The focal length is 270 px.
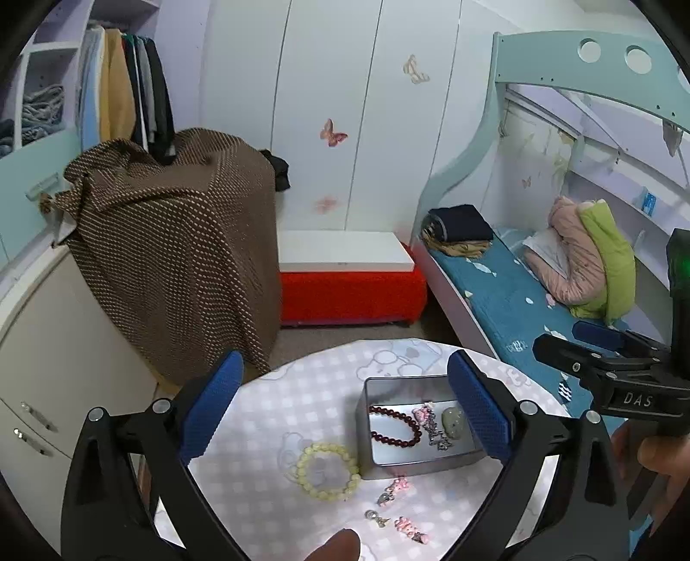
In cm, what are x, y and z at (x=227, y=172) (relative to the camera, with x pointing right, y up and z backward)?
(-27.5, 24.7, -54.3)

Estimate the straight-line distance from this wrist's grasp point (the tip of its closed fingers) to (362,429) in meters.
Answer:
0.147

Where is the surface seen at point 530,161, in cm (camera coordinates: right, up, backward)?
(113.1, 71.2, -121.0)

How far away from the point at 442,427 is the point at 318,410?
0.491ft

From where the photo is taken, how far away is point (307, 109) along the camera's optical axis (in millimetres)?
977

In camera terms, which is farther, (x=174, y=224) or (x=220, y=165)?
(x=220, y=165)

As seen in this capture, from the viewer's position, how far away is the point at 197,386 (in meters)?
0.077

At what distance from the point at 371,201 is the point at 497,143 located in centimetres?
79.7

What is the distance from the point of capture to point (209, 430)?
7.3 centimetres

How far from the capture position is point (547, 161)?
1.215m

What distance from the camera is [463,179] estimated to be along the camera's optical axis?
4.107ft

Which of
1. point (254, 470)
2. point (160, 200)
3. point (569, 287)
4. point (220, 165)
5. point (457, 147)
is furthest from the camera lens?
point (457, 147)

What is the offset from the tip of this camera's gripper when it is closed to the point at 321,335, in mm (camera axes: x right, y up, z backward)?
(-114, -244, -1130)

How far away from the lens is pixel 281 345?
3.874 ft

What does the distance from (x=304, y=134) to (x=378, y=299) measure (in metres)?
0.819

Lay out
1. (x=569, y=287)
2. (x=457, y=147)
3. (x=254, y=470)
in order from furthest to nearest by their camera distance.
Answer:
(x=457, y=147)
(x=569, y=287)
(x=254, y=470)

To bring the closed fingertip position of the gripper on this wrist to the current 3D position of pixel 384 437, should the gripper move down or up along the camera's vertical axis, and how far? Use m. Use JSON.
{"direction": "down", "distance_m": 0.141}

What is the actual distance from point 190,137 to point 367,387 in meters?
1.053

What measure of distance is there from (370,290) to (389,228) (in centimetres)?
41.6

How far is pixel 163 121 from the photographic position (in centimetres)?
70.9

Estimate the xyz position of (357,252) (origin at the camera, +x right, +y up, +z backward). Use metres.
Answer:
(0.055, 0.115, -1.189)

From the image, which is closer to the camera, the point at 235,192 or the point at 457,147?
the point at 235,192

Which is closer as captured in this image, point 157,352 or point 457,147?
point 157,352

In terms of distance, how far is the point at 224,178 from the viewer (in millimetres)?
524

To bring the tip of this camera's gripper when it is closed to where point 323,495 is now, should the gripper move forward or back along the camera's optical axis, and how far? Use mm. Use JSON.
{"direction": "forward", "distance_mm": 64}

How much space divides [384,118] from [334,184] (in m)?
0.401

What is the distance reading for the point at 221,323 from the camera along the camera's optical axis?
56.7cm
